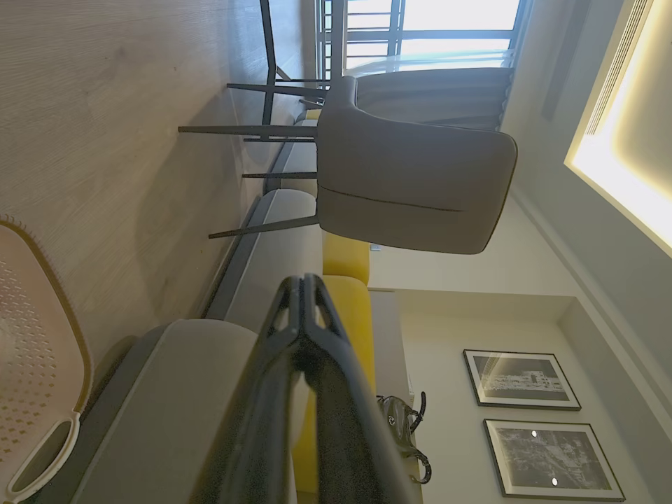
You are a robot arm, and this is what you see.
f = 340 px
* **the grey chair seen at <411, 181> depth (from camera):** 38.5 inches
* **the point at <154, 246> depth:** 33.6 inches
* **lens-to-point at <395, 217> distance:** 41.6 inches
